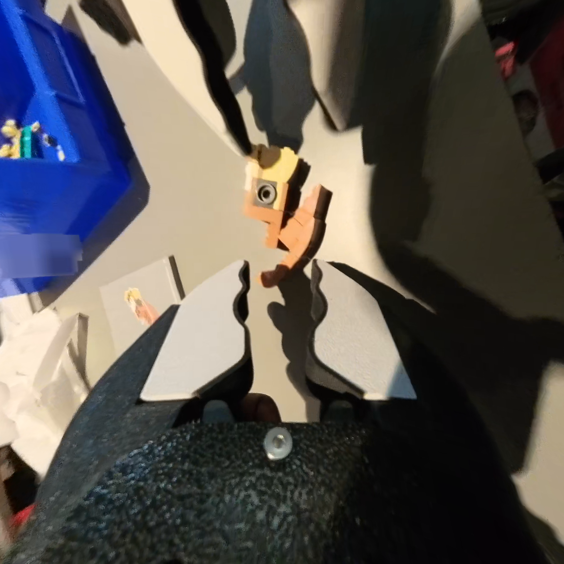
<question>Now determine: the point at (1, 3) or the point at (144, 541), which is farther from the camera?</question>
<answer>the point at (1, 3)</answer>
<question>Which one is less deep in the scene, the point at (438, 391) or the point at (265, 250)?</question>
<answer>the point at (438, 391)</answer>
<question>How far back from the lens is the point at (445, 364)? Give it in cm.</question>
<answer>about 13.2 cm</answer>
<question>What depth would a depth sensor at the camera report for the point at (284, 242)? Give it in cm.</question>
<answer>about 14.8 cm</answer>
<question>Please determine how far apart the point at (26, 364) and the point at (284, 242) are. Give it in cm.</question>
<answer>about 40.1 cm</answer>
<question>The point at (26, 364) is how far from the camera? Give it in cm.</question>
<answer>about 31.3 cm</answer>
